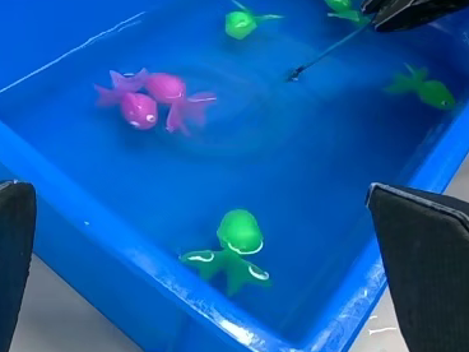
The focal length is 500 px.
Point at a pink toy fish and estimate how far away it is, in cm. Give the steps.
Location: (140, 111)
Endpoints: (97, 103), (152, 98)
Size in pixels = √((152 - 97)² + (103 - 98)²) = 55 px
Real size ≈ 2.8 cm
Distance from the camera = focal length × real size / size in pixels = 500 × 2.8 / 55 = 25.5 cm
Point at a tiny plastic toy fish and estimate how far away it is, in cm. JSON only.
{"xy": [240, 235], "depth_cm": 20.2}
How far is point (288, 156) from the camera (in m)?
0.247
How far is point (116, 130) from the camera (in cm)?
24.0
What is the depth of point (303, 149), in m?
0.250
